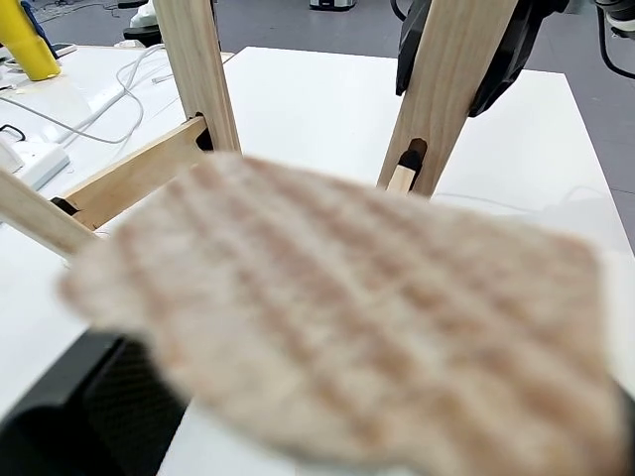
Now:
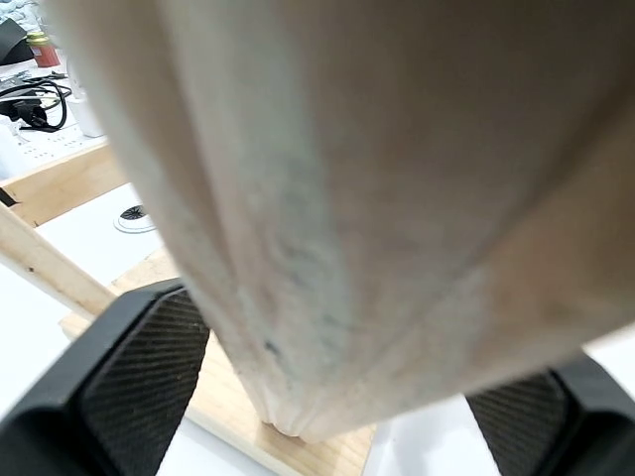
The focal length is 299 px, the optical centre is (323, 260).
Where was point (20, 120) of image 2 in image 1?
out of view
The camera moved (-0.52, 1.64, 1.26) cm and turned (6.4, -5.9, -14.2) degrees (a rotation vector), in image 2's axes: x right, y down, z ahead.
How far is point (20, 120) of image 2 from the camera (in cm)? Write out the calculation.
Same point in image 1: out of view, so can't triangulate
Estimated depth ≈ 51.5 cm
